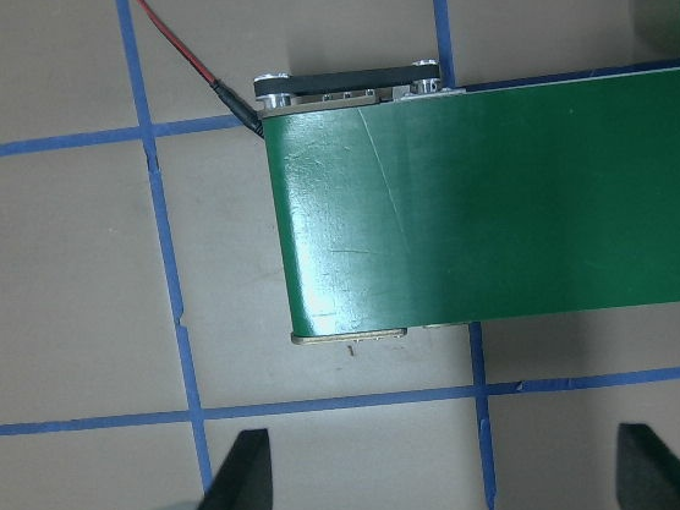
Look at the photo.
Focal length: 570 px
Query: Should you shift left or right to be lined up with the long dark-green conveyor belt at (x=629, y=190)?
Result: right
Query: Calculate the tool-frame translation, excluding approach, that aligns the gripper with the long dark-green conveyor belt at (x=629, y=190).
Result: right by 0.136 m, then up by 0.063 m
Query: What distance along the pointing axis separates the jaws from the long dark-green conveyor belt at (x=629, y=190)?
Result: 0.213 m
